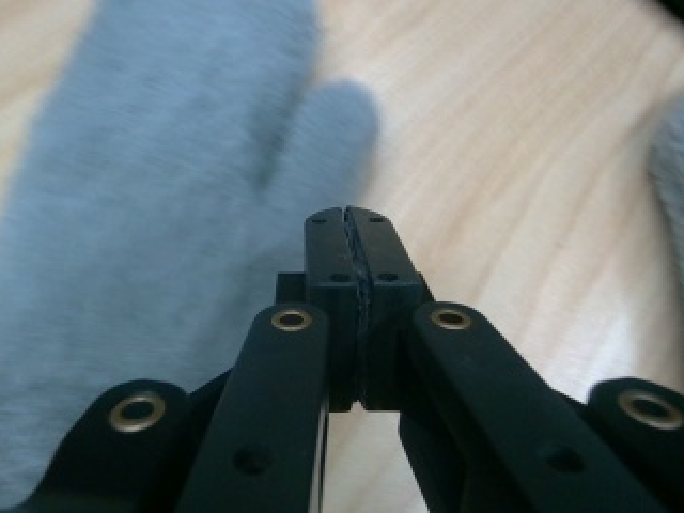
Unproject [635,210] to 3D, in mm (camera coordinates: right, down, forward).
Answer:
(101, -16, 166)

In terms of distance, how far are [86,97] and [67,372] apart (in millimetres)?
103

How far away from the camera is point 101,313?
13.9 centimetres

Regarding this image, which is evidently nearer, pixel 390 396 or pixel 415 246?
pixel 390 396

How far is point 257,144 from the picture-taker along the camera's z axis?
16.5 cm

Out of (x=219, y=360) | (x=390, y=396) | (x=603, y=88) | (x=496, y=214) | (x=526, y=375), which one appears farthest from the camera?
(x=603, y=88)

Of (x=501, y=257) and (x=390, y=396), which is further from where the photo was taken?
(x=501, y=257)

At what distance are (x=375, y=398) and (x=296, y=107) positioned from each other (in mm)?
120

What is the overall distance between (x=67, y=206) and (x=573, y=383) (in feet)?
0.563

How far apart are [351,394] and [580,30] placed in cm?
18.7

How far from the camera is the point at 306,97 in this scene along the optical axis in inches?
6.84

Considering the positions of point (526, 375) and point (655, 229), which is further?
point (655, 229)

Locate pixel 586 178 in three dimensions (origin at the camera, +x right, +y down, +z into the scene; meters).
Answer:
(0.086, -0.028, 0.170)

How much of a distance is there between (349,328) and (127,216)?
101mm

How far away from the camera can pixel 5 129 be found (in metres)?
0.160

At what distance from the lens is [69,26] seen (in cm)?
18.0

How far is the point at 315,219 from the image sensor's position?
0.121 m

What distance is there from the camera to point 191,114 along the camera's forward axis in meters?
0.168

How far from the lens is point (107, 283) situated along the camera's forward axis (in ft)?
0.468

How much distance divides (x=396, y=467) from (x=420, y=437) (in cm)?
5.7

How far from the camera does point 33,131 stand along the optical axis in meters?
0.160

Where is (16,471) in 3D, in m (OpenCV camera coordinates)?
(-0.090, 0.060, 0.121)

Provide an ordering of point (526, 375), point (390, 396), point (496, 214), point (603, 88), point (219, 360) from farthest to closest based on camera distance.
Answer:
point (603, 88), point (496, 214), point (219, 360), point (390, 396), point (526, 375)
